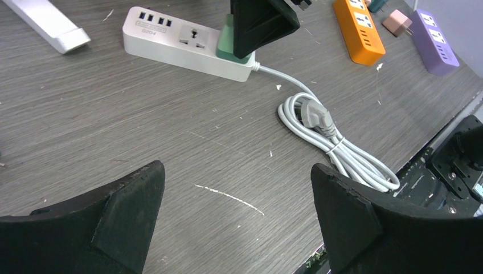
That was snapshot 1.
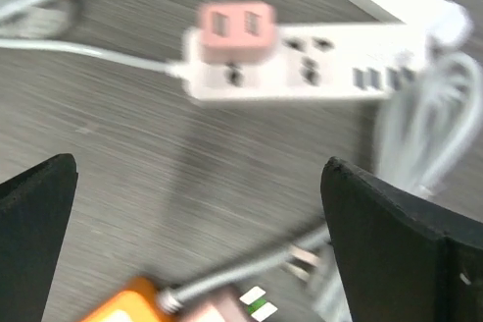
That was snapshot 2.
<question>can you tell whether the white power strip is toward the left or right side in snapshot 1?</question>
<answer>Left.</answer>
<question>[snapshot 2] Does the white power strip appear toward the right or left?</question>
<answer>Right.</answer>
